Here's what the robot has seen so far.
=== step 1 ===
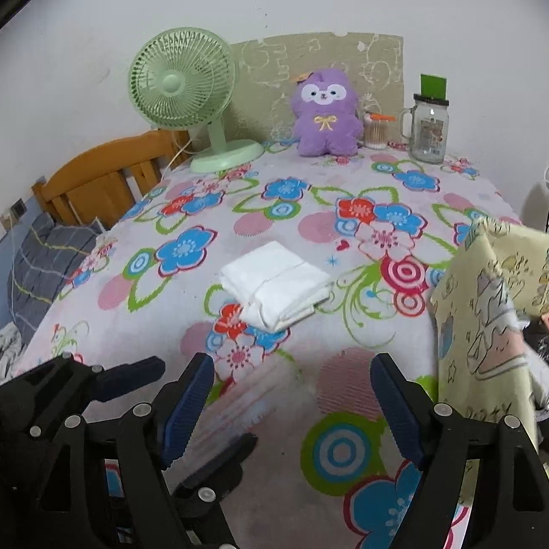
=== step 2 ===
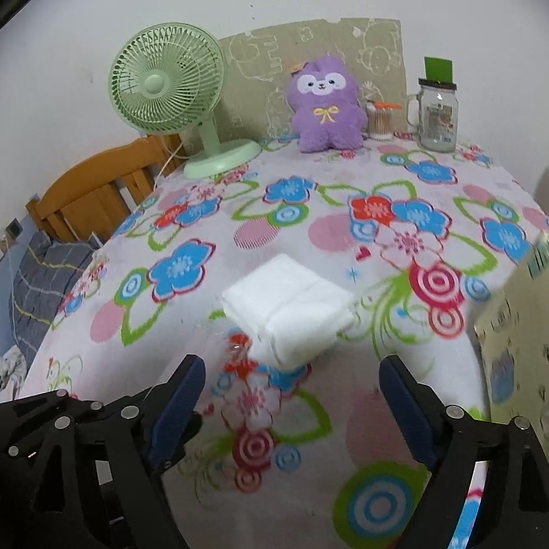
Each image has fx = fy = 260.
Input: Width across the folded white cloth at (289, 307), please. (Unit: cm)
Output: 7.2 centimetres
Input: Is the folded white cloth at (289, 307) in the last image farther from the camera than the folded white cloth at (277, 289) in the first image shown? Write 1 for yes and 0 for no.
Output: 0
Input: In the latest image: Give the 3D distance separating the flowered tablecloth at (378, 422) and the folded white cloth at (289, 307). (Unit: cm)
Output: 9.4 centimetres
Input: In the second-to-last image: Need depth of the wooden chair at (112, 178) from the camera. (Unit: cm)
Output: 67.1 centimetres
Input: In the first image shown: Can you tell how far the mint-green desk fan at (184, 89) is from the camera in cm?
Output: 31.4 centimetres
